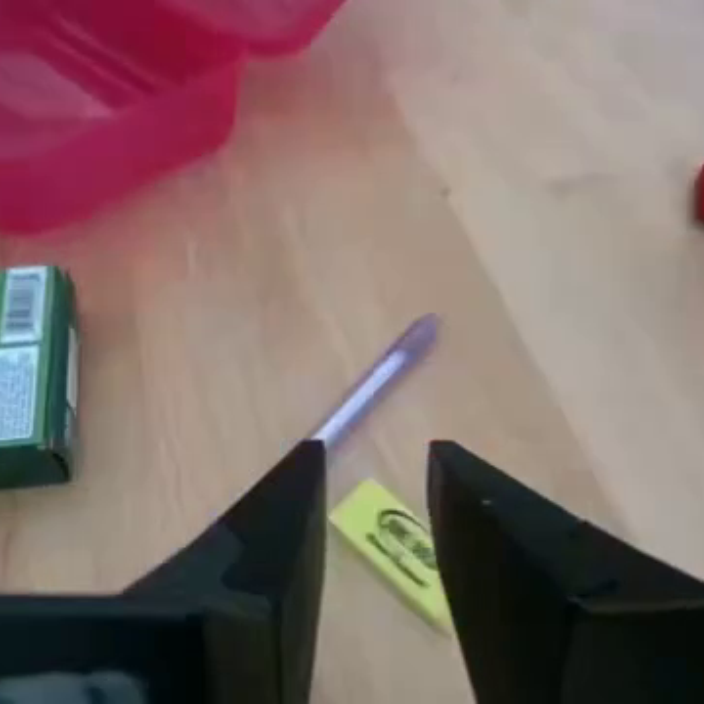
- Does the purple pen at 368,397 need to move down or up in the image so that it reaches the small yellow eraser at 384,542?
= down
- Which lateral side of the fingertips, as seen in the photo, is the small yellow eraser at 384,542 on?
= right
- Would a 30 millimeters advance along the gripper axis move the fingertips beyond the level of the small yellow eraser at 384,542? Return a boolean.
= False
- Looking at this image, if the gripper moves 200 millimeters forward, will the fingertips stop short of the purple pen at 368,397? Return a boolean.
= False
